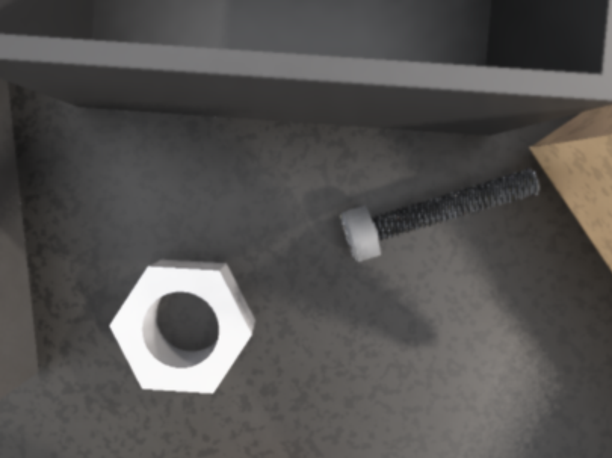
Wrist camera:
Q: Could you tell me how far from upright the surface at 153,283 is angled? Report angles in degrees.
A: 90 degrees
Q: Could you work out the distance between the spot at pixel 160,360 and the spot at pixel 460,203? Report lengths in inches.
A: 2.8 inches
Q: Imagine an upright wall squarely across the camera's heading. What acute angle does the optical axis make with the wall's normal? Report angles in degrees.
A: 86 degrees
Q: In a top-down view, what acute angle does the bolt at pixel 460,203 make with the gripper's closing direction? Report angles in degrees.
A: 17 degrees
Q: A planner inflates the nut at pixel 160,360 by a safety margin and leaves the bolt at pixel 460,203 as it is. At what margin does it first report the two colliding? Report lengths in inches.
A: 1.0 inches
